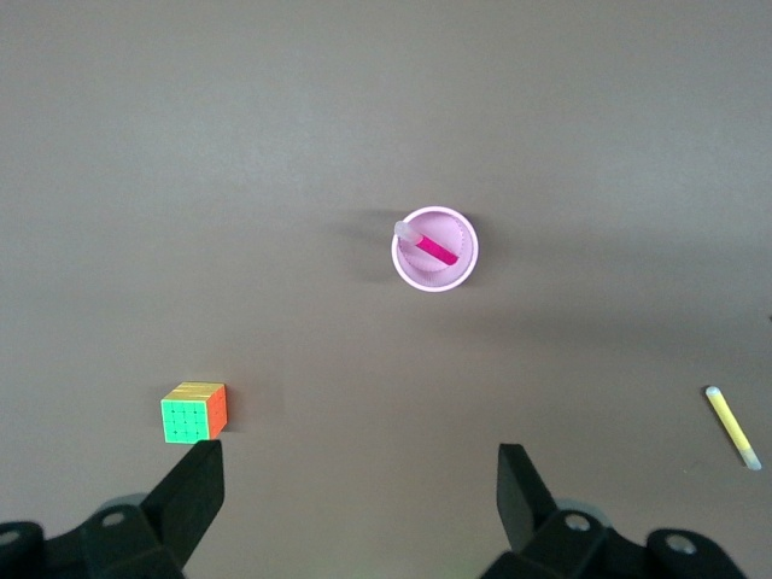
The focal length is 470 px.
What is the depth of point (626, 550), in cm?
10.2
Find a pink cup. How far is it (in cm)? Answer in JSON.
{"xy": [440, 223], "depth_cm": 57.1}
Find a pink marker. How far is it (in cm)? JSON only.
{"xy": [403, 229], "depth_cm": 47.3}
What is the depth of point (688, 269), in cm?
57.5
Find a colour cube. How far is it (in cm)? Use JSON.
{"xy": [194, 413], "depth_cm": 58.2}
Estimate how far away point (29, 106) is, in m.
0.57
